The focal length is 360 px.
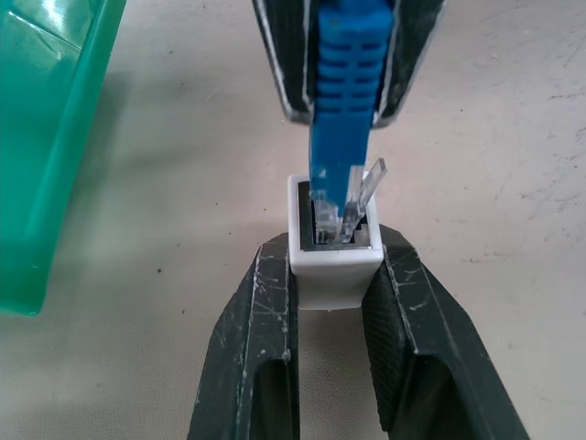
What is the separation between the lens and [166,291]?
0.103 metres

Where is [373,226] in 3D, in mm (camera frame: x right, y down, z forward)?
(17, 1, 75)

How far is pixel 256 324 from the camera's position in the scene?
6.3 centimetres

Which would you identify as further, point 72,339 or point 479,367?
point 72,339

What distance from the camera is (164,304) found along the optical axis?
101mm

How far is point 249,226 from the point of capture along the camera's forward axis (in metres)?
0.110

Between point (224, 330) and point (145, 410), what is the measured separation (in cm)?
4.4

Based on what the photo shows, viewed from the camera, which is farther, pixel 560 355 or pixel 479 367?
pixel 560 355

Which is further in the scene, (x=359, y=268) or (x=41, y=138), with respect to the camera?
(x=41, y=138)

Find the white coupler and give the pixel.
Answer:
(332, 266)

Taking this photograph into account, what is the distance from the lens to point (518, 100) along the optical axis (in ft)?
0.408

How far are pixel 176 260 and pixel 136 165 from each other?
0.133ft

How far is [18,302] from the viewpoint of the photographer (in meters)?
0.089

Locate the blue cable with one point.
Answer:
(345, 82)

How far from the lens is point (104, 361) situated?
0.095 meters

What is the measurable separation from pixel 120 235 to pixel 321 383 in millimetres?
74

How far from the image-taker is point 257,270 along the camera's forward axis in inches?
2.94

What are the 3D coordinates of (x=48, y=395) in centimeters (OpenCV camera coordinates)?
(-6.3, 4.5, 9.2)

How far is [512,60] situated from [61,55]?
152 millimetres
